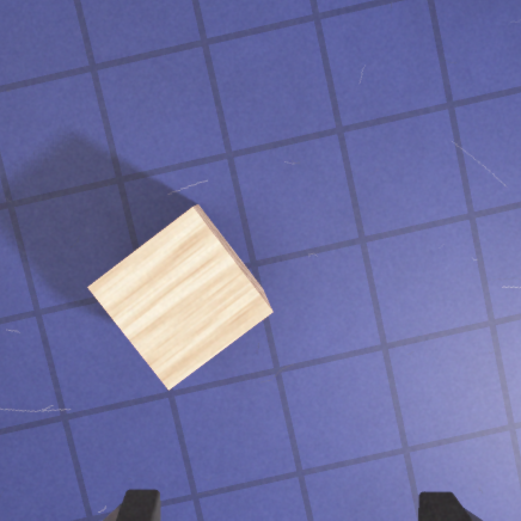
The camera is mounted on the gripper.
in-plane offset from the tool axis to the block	0.031 metres to the left / 0.017 metres up.
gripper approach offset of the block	0.114 metres.
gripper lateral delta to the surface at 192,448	0.031 metres to the left.
